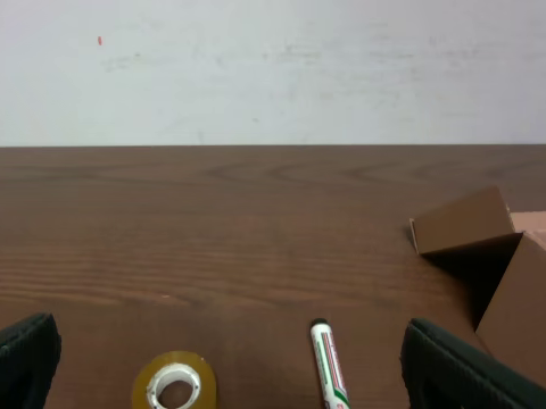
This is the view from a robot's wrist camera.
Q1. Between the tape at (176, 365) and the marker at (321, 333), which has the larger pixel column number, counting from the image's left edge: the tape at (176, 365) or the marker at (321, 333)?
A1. The marker

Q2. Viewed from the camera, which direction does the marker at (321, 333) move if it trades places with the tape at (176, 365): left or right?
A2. Left

